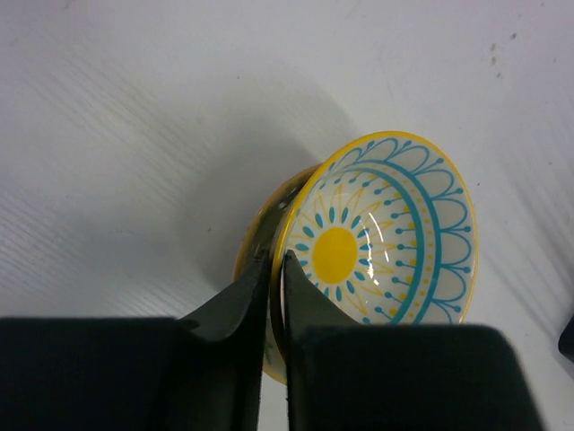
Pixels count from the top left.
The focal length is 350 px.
### The patterned bowl at (387, 224): how far in front of the fingers, along the direction the hand points?
About 0.049 m

### To get my fingers lined up with the patterned bowl at (387, 224), which way and how far do I move sideways?
Right: 0.062 m

